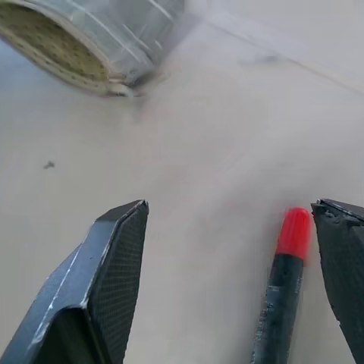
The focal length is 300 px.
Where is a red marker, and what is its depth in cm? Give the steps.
Position in the image: (286, 258)
Edges: (267, 283), (300, 289)
Apparent size = √((300 - 267)² + (289 - 283)²) = 34 px
Actual size ≈ 1.7 cm
Distance = focal length · actual size / apparent size = 300 · 1.7 / 34 = 15.0 cm
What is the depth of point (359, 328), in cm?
6.9
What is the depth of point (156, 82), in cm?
26.7
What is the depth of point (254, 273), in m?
0.165
